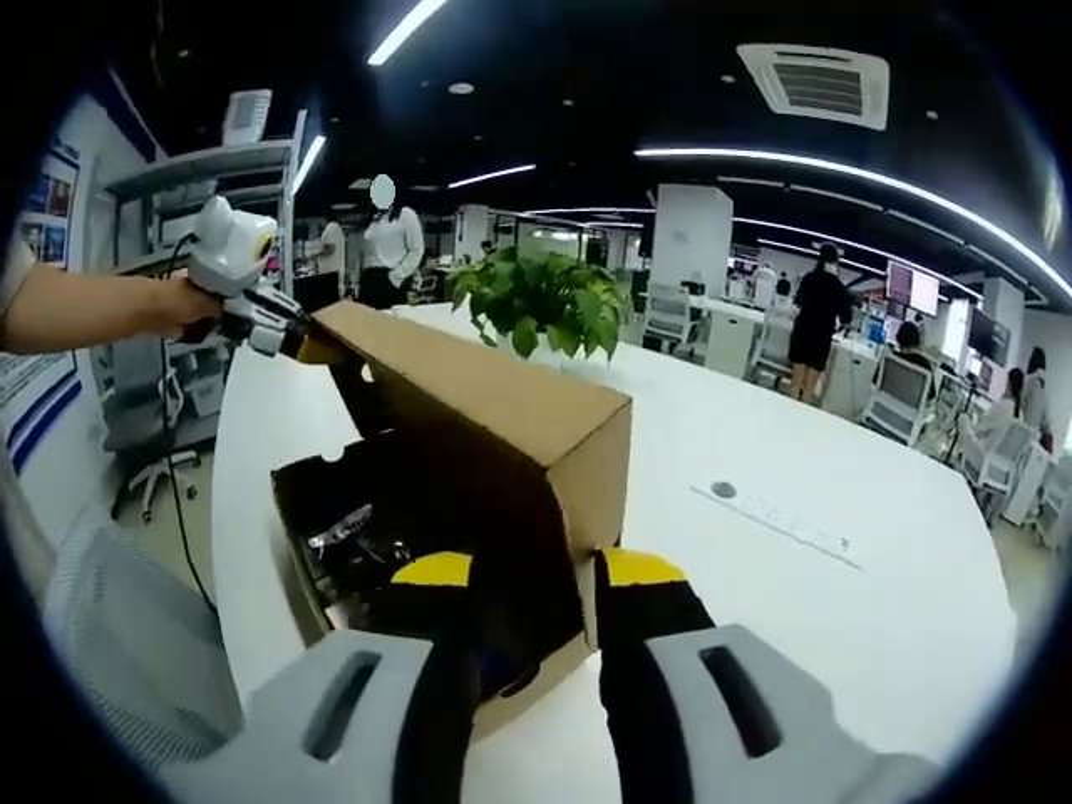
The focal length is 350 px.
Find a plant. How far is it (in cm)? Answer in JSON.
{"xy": [553, 293], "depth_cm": 63.2}
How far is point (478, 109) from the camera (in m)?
2.96
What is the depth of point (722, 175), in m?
3.91
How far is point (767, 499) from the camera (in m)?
0.42
